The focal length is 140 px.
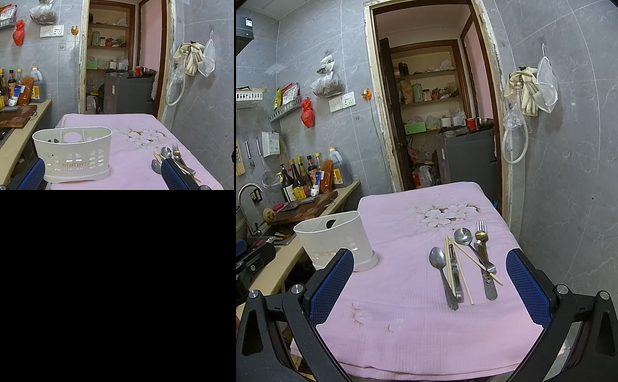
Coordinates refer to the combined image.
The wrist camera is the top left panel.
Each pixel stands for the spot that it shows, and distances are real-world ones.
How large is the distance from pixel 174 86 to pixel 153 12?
1142 mm

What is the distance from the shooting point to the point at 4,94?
2.321ft

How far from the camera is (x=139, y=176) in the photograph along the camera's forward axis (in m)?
0.341

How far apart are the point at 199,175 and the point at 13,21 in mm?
1323

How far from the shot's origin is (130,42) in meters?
2.256

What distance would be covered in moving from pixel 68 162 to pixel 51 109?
0.806m

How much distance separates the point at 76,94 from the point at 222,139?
1.076 m

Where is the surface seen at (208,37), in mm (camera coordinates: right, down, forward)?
(674, -453, 811)

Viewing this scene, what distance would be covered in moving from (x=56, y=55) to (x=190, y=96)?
106.8 cm

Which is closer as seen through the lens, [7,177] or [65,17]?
[7,177]

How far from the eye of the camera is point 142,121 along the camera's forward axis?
2.357 feet

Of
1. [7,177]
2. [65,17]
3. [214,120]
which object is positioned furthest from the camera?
[65,17]

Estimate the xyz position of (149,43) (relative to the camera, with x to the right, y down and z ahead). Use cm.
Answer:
(45.4, -72.0, 182.1)

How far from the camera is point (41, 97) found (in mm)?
871

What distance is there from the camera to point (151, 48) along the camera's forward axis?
1.771 m

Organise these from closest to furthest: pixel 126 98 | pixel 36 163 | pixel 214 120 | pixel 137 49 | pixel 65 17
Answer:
pixel 36 163 < pixel 214 120 < pixel 65 17 < pixel 126 98 < pixel 137 49

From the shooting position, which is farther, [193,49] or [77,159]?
[193,49]

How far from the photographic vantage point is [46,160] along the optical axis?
0.269 meters

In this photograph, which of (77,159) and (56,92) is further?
(56,92)

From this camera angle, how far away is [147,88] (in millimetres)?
1577

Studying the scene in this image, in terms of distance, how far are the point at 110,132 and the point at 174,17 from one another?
1.192 metres

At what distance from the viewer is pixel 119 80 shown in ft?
4.733

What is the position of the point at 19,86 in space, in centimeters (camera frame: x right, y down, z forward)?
(-66.3, -8.9, 80.2)
